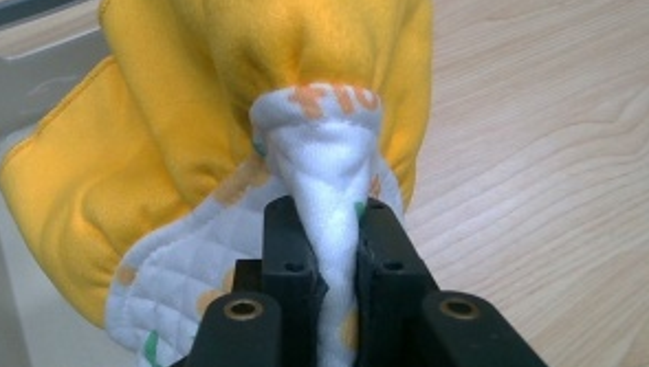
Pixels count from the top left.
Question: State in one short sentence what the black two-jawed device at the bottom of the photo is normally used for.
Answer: It is normally used for grasping and holding objects.

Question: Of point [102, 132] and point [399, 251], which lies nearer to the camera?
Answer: point [399, 251]

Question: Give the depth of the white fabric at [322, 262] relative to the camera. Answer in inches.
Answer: 3.3 inches

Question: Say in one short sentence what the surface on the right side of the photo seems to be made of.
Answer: It seems to be made of light wood or a wood-grain laminate.

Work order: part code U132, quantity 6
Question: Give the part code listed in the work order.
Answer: U132

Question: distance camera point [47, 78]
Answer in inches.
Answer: 11.0 inches

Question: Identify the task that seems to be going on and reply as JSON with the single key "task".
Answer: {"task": "gripping and handling a yellow and white cloth item"}

